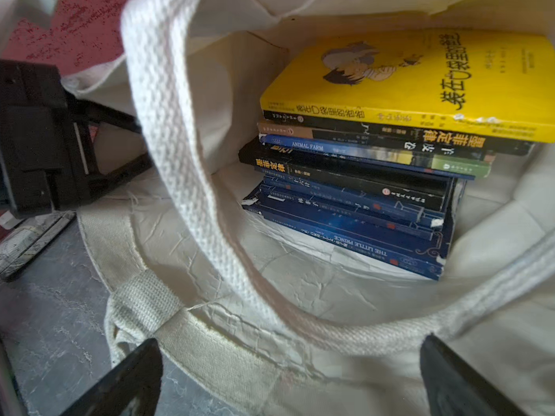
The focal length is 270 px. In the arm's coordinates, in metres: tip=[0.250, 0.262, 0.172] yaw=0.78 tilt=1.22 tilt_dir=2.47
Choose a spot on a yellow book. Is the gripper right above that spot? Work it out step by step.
Yellow book: pixel (425, 75)
Where the gripper would land: (347, 414)
Error right in the image ≈ 0.105 m
Error up in the image ≈ 0.184 m
Image right, in the arm's axes = (cos(yaw), sin(yaw)) = (cos(0.78), sin(0.78)) = (0.711, 0.703)
Image up, in the arm's axes = (-sin(yaw), cos(yaw)) = (-0.703, 0.711)
Move = error right · image right + error up · image up = 0.105 · (0.711, 0.703) + 0.184 · (-0.703, 0.711) = (-0.055, 0.205) m
Target = tip + move = (0.250, 0.262) + (-0.055, 0.205) = (0.195, 0.467) m
Distance to move = √((-0.055)² + 0.205²) = 0.212 m
Lined up (within 0.02 m)? 0.212 ≥ 0.02, so no
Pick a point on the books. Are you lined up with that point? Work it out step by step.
Books: pixel (354, 202)
Where the gripper would land: (347, 414)
Error right in the image ≈ 0.035 m
Error up in the image ≈ 0.141 m
Image right, in the arm's axes = (cos(yaw), sin(yaw)) = (cos(0.78), sin(0.78)) = (0.711, 0.703)
Image up, in the arm's axes = (-sin(yaw), cos(yaw)) = (-0.703, 0.711)
Move = error right · image right + error up · image up = 0.035 · (0.711, 0.703) + 0.141 · (-0.703, 0.711) = (-0.074, 0.125) m
Target = tip + move = (0.250, 0.262) + (-0.074, 0.125) = (0.176, 0.387) m
Distance to move = √((-0.074)² + 0.125²) = 0.145 m
Lined up (within 0.02 m)? 0.145 ≥ 0.02, so no
